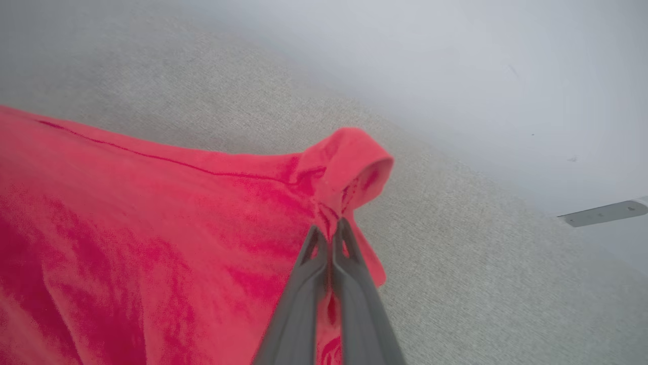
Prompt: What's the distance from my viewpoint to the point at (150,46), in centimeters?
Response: 30.4 centimeters

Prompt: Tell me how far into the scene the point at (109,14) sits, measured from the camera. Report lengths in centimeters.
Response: 32.0 centimeters

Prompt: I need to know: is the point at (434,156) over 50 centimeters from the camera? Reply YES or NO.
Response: NO

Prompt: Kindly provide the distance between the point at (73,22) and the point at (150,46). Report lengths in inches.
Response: 5.0 inches

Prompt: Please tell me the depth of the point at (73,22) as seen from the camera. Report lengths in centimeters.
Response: 31.3 centimeters

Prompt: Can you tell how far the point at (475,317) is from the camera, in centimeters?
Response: 22.7 centimeters

